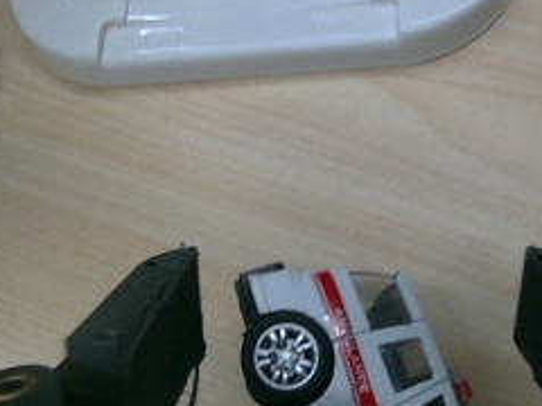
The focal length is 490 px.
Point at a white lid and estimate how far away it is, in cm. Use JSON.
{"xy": [120, 28], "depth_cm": 15.9}
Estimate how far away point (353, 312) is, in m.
0.104
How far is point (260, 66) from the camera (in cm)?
15.4
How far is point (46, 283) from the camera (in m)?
0.148
